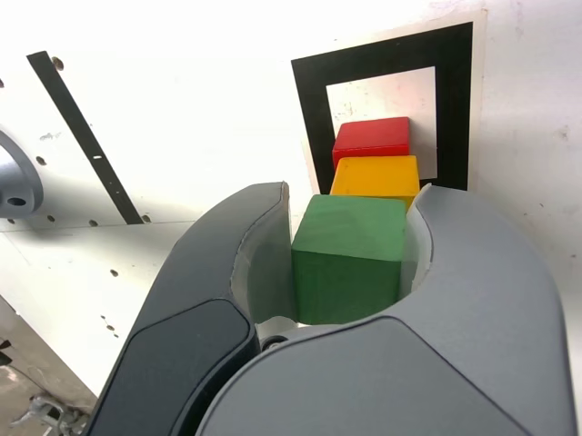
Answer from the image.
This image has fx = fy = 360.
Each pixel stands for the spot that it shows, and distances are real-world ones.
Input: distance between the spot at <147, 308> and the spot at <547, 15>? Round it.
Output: approximately 22 cm
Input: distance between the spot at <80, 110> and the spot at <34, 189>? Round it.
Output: approximately 11 cm
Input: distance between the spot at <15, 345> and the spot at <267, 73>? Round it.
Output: approximately 310 cm
